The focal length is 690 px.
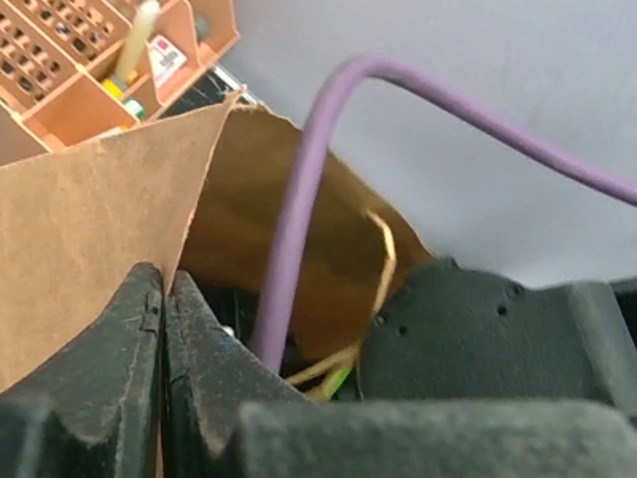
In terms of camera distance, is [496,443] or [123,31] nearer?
[496,443]

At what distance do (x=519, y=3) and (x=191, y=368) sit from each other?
64.5 cm

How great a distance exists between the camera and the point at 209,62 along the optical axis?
69.4 centimetres

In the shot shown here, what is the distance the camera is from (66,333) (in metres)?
0.16

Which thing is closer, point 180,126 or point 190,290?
point 190,290

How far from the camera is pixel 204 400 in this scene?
7.5 centimetres

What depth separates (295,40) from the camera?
746 mm

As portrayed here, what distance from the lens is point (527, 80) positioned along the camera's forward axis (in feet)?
2.31

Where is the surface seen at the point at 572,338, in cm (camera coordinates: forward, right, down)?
(19.4, 6.3, 2.5)

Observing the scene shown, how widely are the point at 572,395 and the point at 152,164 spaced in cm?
11.9

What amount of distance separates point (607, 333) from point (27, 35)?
49.7 cm

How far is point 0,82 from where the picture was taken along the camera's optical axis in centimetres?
56.3

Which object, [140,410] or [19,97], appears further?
[19,97]

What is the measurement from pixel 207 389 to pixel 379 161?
75.6 centimetres

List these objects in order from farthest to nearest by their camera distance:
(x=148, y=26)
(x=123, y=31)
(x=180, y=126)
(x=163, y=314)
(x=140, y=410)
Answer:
(x=123, y=31), (x=148, y=26), (x=180, y=126), (x=163, y=314), (x=140, y=410)

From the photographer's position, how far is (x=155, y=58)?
0.64 metres

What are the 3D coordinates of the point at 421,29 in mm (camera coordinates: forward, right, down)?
(699, 98, -206)

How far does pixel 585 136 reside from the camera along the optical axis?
72.7cm

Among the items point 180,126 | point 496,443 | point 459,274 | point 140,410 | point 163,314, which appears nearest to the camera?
point 496,443

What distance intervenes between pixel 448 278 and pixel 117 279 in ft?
0.33

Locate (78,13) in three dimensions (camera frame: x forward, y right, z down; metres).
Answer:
(0.624, -0.230, -0.218)

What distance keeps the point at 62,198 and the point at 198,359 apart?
8.5cm

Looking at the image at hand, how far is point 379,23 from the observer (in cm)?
70.7
